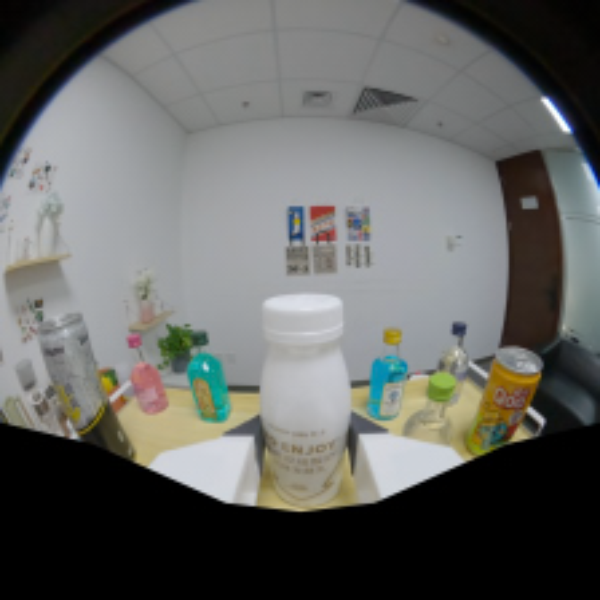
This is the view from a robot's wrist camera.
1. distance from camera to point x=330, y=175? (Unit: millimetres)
1765 millimetres
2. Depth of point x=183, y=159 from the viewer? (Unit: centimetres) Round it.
168 centimetres
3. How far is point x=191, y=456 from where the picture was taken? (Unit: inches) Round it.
3 inches
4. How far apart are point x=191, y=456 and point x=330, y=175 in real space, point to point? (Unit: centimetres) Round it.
206 centimetres
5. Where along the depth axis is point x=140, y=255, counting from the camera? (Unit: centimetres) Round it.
125 centimetres
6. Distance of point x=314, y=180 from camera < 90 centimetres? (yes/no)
no
